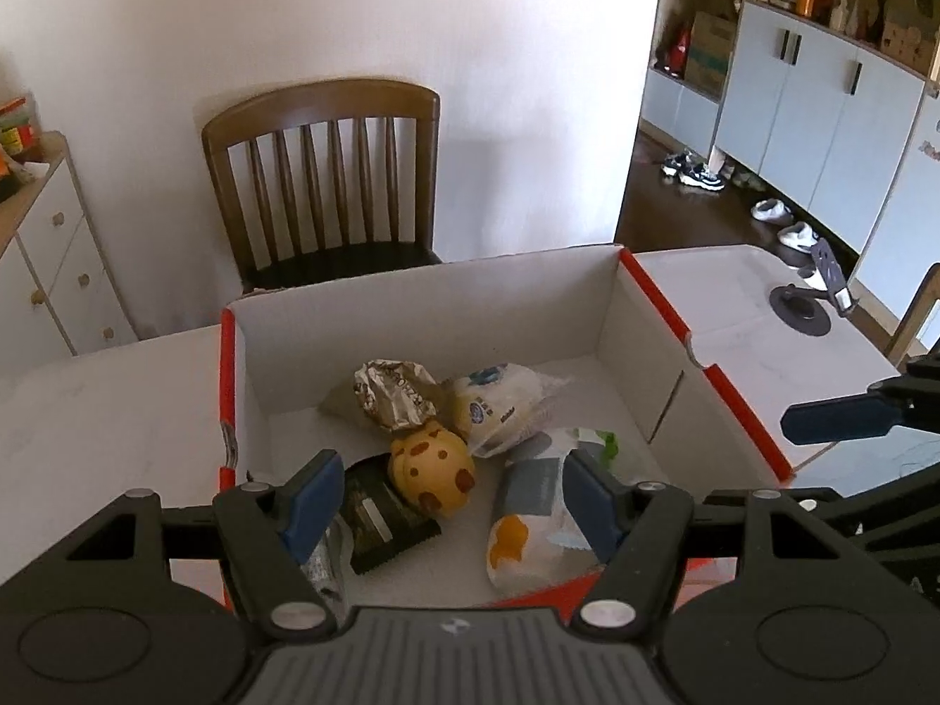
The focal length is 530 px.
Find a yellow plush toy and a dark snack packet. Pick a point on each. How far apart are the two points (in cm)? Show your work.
Yellow plush toy: pixel (429, 463), depth ~ 27.7 cm
Dark snack packet: pixel (382, 524), depth ~ 28.8 cm
Offset across the image ~ 4.9 cm
Depth offset = 28.8 - 27.7 = 1.1 cm
Straight-line distance = sqrt(offset across the image**2 + depth offset**2) = sqrt(4.9**2 + 1.1**2) = 5.0 cm
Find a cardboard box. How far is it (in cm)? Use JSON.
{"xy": [711, 41], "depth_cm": 204.9}
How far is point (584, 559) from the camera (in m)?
0.27
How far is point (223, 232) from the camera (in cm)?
103.4
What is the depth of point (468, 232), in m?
1.26
